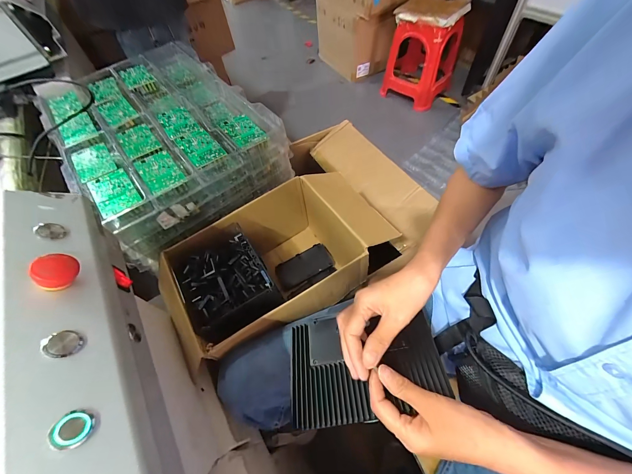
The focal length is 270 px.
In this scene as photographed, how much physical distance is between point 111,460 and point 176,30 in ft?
3.449

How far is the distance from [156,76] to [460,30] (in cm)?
159.0

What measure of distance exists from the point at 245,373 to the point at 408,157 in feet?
4.432

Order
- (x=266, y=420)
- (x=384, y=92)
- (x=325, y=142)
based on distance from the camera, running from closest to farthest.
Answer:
(x=266, y=420) → (x=325, y=142) → (x=384, y=92)

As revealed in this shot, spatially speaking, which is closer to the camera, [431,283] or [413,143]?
[431,283]

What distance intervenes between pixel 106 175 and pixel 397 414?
0.563 m

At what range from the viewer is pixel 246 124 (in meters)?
0.525

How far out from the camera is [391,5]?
4.887 feet

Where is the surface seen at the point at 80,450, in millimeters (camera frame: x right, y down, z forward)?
(-144, 130, 164)

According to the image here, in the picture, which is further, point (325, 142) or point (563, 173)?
point (325, 142)

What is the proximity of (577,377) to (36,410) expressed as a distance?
38.2cm

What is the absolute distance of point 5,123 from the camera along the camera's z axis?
56.3 cm

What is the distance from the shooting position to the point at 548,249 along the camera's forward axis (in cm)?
21.3

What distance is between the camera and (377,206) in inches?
35.97

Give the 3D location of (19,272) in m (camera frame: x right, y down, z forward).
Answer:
(-0.237, 0.029, 0.216)

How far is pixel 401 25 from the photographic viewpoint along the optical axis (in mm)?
1380

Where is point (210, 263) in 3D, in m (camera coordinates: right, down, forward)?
(-0.195, 0.049, 0.501)

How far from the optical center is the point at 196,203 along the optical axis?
49.0 centimetres

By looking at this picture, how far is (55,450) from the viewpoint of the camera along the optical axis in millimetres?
159

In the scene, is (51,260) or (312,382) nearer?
(51,260)

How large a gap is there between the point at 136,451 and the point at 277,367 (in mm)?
250

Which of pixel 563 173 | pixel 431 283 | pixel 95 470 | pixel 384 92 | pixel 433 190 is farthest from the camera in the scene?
pixel 384 92

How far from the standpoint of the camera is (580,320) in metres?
0.199
